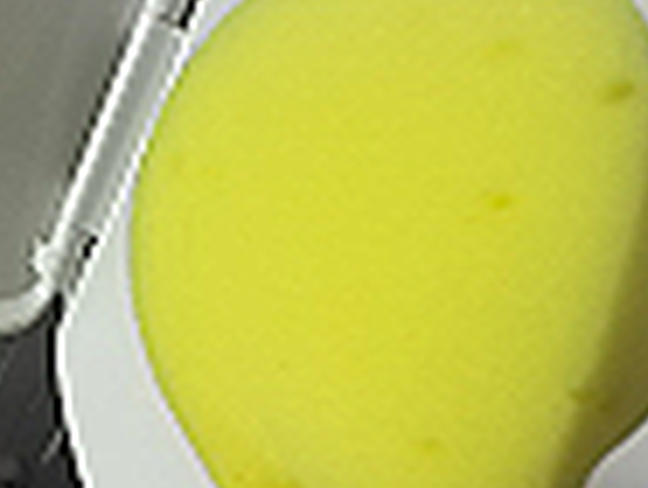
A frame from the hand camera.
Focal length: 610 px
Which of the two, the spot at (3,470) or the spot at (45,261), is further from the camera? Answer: spot at (3,470)
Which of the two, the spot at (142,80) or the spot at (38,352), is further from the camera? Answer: spot at (38,352)
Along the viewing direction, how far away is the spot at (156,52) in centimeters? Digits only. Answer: 32.7
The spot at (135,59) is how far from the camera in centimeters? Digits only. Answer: 32.7
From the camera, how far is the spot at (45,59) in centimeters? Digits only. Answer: 32.4
